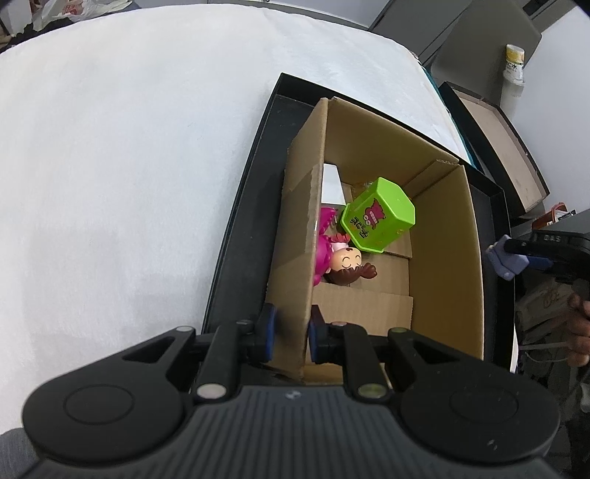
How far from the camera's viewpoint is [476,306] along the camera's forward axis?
0.169 m

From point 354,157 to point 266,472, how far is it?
0.771 feet

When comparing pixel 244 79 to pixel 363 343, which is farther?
pixel 244 79

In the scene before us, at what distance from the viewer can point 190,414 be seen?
0.169 feet

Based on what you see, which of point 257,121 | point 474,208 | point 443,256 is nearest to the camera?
point 443,256

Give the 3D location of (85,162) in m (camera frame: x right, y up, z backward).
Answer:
(-0.189, 0.076, -0.190)

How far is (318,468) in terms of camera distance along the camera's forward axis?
0.122 ft

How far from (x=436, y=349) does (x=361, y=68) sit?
1.375 feet

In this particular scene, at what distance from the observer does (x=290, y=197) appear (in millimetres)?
182

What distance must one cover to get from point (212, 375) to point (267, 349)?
0.033 meters

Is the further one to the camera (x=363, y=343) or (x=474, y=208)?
(x=474, y=208)

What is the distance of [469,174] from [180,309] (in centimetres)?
40.9

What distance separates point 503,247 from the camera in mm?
259

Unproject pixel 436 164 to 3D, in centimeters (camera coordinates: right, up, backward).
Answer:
(13.0, 7.4, -21.6)

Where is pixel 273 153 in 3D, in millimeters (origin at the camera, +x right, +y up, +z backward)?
(-19, 90, -257)

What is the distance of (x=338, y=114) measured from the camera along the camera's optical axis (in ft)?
0.623

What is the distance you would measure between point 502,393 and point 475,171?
385 mm

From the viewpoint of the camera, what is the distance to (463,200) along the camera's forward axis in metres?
0.203

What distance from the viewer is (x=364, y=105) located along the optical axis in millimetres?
281

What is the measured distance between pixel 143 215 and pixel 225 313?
103 millimetres

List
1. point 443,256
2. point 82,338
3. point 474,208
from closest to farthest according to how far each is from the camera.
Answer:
point 82,338, point 443,256, point 474,208

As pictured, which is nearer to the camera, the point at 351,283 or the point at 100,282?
the point at 100,282

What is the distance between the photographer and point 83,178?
0.187 metres
